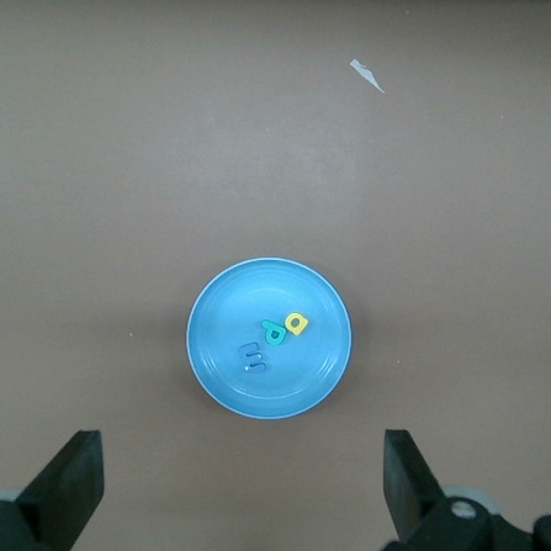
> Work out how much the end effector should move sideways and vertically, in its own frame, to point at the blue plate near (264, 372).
Left 0.4 cm, down 11.3 cm
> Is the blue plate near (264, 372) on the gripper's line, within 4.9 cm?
No
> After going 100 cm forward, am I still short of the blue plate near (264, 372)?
No
